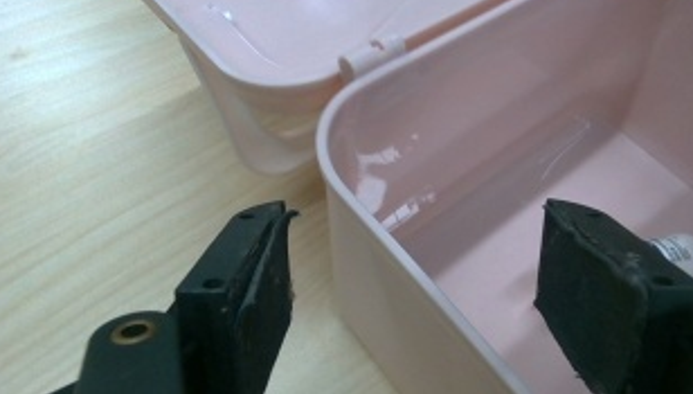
1. I need to know: is the surface at (624, 289) over 43 millimetres from the camera?
yes
2. how far is the surface at (239, 260) from the surface at (104, 131) in real life
The surface at (104, 131) and the surface at (239, 260) are 247 millimetres apart.
3. Need depth of the surface at (104, 131) from the camera.
The range from the camera to the surface at (104, 131) is 288 millimetres.
4. Find out if the surface at (28, 280) is farther than 100 millimetres from the camera
yes
5. From the camera's viewpoint, is the surface at (61, 138) closer in than the surface at (239, 260)?
no
6. What's the camera's distance to the surface at (592, 28)?
From the lens, the surface at (592, 28) is about 220 millimetres away.
